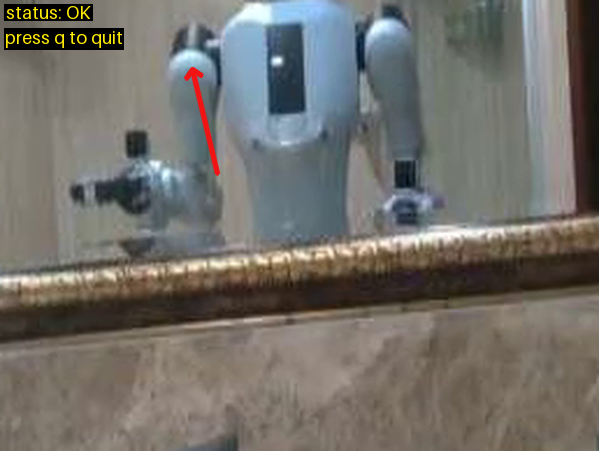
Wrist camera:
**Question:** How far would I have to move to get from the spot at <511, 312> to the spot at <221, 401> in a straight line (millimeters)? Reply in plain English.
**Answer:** ~314 millimetres

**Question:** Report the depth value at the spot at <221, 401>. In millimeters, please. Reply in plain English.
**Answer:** The depth is 815 millimetres.

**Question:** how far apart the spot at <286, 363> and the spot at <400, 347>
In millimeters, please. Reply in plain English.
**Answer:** I'd say 121 millimetres.

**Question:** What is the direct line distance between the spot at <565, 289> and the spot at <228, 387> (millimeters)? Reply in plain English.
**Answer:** Just about 364 millimetres.

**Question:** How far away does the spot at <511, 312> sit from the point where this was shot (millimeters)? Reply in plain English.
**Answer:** 775 millimetres, roughly.

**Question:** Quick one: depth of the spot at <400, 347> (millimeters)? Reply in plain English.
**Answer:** Roughly 790 millimetres.

